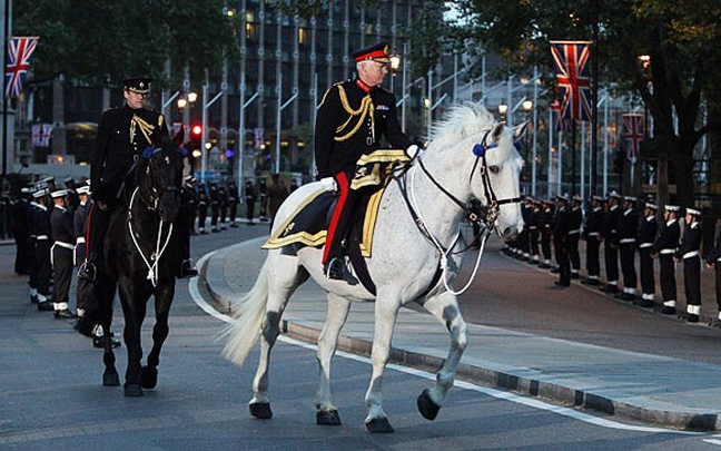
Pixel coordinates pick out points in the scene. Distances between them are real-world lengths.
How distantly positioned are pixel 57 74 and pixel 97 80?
16.5ft

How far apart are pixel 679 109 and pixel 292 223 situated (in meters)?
36.9

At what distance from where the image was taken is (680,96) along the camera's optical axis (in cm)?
4706

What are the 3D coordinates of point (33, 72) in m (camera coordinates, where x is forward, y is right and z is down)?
(69.94, -14.87, -6.94)

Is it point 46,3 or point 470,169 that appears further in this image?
point 46,3

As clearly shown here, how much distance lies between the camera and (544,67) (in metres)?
55.6

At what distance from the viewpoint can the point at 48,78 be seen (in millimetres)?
68500

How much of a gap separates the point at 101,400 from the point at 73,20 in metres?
61.3

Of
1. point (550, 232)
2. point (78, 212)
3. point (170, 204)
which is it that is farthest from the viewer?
point (550, 232)

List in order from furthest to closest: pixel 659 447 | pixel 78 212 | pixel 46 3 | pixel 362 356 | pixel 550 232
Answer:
1. pixel 46 3
2. pixel 550 232
3. pixel 78 212
4. pixel 362 356
5. pixel 659 447

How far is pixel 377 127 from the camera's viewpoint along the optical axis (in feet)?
39.3

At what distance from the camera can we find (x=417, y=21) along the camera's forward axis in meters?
53.4

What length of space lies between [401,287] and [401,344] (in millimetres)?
6105

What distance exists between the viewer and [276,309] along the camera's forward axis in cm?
1238

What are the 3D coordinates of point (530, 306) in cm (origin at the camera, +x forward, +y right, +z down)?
(2770, 306, 147)

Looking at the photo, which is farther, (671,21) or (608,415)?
(671,21)

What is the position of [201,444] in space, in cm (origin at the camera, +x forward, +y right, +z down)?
(1048, -108, 150)

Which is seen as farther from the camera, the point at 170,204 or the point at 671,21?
the point at 671,21

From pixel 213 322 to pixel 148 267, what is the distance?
27.3 feet

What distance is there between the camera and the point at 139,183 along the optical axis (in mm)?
13422

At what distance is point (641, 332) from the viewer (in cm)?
2316

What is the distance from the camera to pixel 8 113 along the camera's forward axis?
6794 centimetres

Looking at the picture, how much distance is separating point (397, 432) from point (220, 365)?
489cm
